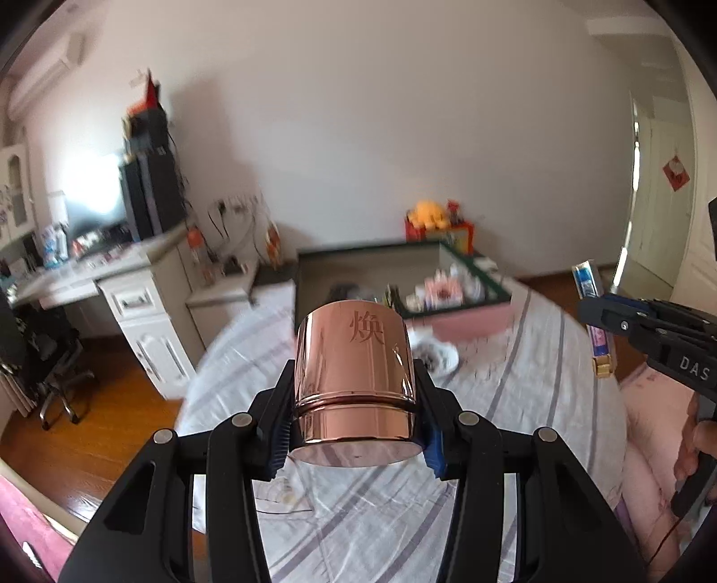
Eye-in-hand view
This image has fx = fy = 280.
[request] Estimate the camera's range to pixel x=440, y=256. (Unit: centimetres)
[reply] 52.1 cm
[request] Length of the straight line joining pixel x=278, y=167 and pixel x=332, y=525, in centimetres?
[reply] 135.2 cm
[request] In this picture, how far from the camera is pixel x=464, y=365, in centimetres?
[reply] 29.7 cm
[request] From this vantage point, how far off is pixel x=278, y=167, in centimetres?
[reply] 119.9 cm
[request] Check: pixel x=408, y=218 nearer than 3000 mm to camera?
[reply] yes
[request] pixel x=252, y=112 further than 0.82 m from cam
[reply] yes
